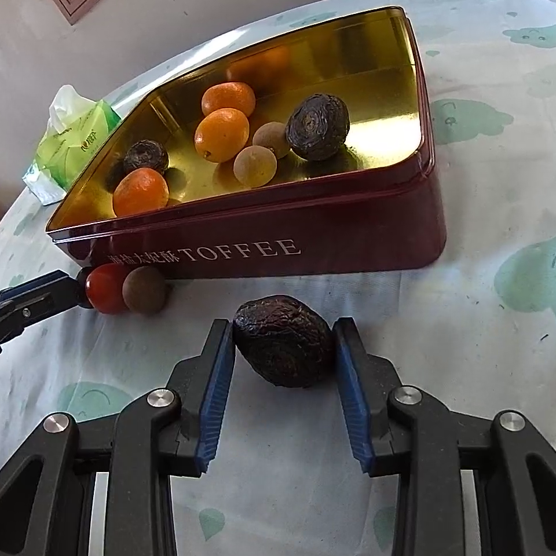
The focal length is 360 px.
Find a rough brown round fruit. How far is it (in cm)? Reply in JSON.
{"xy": [145, 291], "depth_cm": 17.0}
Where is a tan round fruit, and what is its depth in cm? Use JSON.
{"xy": [254, 165], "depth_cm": 19.6}
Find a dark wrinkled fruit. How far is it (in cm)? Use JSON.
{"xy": [286, 343], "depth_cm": 10.8}
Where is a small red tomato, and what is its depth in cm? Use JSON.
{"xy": [106, 280], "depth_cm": 17.8}
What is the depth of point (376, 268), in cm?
13.8
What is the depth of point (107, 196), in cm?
25.5
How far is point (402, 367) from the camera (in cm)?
11.1
